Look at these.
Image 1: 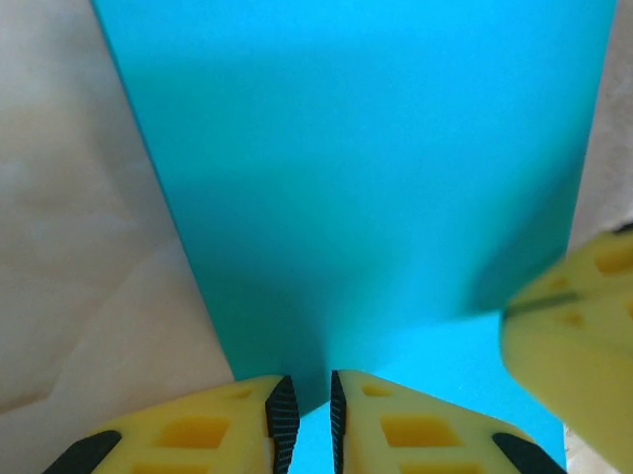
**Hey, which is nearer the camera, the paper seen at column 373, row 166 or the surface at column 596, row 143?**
Going with the paper seen at column 373, row 166.

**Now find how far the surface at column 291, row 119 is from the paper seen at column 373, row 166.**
roughly 22 millimetres

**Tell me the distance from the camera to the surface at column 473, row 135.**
I'd say 104 millimetres.

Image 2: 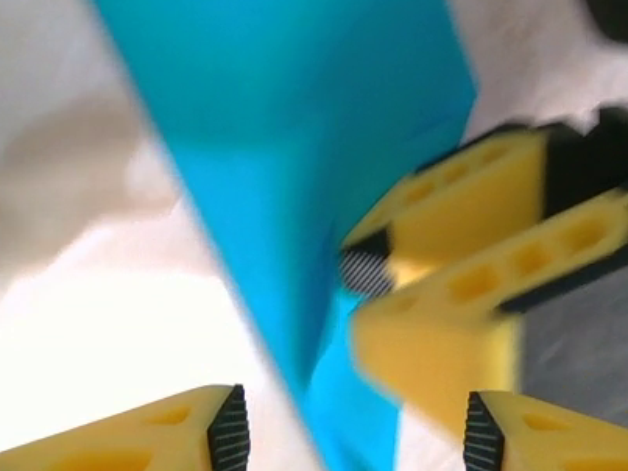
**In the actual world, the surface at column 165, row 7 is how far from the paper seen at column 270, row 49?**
That's roughly 27 millimetres.

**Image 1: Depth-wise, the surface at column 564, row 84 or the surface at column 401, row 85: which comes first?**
The surface at column 401, row 85 is in front.

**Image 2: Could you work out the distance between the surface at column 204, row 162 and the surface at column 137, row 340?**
My estimate is 42 millimetres.

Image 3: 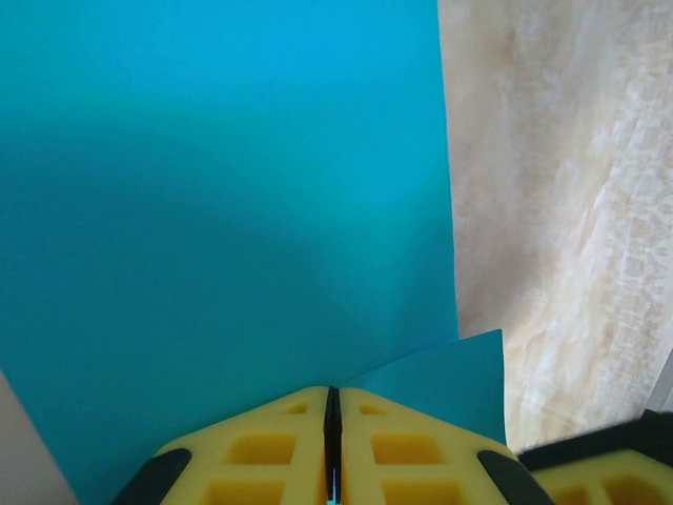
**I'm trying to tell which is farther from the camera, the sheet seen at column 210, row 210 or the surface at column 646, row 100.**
The surface at column 646, row 100, by depth.

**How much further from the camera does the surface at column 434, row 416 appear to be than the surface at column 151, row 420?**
Looks like 45 millimetres.

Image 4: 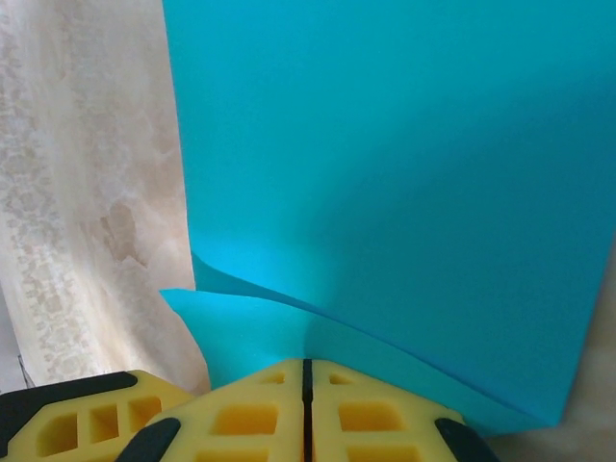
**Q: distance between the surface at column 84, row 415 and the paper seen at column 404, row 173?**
That's roughly 116 millimetres.

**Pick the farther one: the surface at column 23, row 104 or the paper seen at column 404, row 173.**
I think the surface at column 23, row 104.

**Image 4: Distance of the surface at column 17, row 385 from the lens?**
The depth is 615 millimetres.

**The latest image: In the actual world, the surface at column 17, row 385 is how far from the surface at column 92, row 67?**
Straight line: 688 millimetres.

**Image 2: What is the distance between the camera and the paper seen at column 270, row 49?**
It's 143 millimetres away.

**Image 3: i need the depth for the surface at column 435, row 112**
That's 104 millimetres.

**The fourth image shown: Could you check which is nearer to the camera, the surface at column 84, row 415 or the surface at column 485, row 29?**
The surface at column 485, row 29 is closer to the camera.

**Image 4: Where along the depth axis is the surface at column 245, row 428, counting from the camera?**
Depth: 72 millimetres.

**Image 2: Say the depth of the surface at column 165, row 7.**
I'd say 124 millimetres.

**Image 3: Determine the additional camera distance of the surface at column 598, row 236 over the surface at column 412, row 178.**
108 millimetres more distance.

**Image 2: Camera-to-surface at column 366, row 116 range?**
Close to 167 millimetres.

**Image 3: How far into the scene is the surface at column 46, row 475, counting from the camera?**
Its depth is about 60 millimetres.

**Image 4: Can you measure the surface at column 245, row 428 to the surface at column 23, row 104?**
About 252 millimetres, straight-line.

